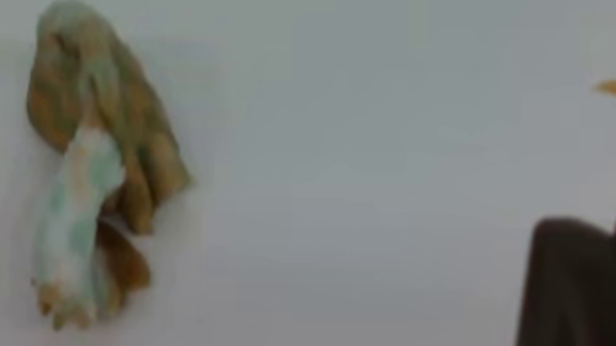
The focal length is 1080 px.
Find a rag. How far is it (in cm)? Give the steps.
Location: (91, 154)
Edge pixels: (104, 17), (114, 313)
Size in pixels = √((114 - 104)² + (313 - 17)²) = 296 px
True size ≈ 9.8 cm
Distance from the camera = focal length × true size / size in pixels = 1080 × 9.8 / 296 = 35.8 cm
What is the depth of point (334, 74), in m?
0.419
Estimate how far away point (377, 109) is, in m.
0.403
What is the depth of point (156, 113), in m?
0.370
